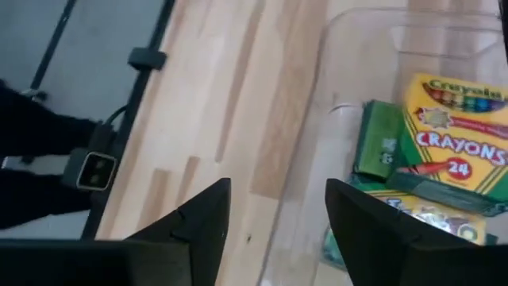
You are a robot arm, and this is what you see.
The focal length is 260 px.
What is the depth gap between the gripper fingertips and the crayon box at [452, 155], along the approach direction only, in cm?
6.8 cm

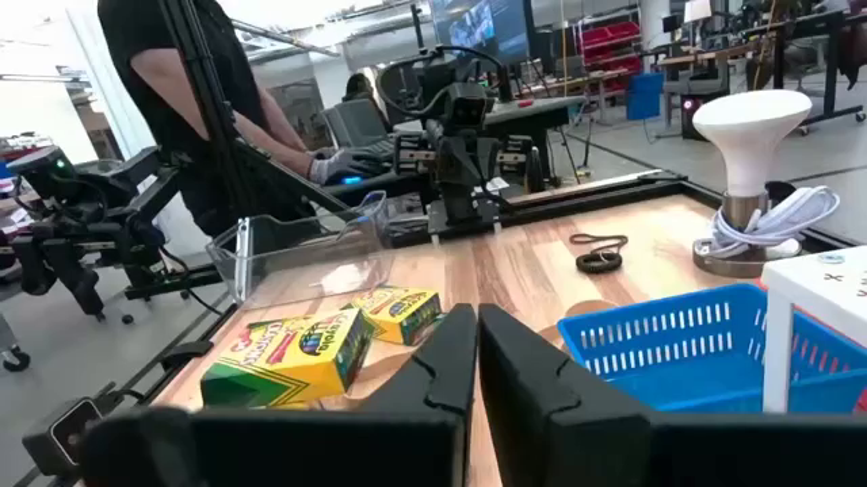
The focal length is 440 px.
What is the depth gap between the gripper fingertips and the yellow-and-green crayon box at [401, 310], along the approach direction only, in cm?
30.0 cm

